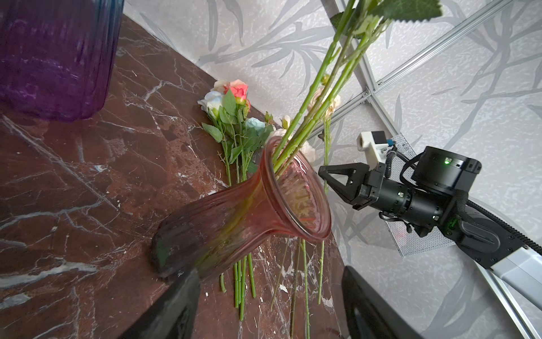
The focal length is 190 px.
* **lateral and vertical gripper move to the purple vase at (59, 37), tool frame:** left: 19.2cm / up: 11.1cm
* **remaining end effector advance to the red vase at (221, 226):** 9.2cm
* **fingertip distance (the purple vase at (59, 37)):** 26.7cm
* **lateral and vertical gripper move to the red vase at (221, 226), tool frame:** left: 4.9cm / down: 5.2cm
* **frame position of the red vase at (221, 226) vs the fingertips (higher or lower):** higher
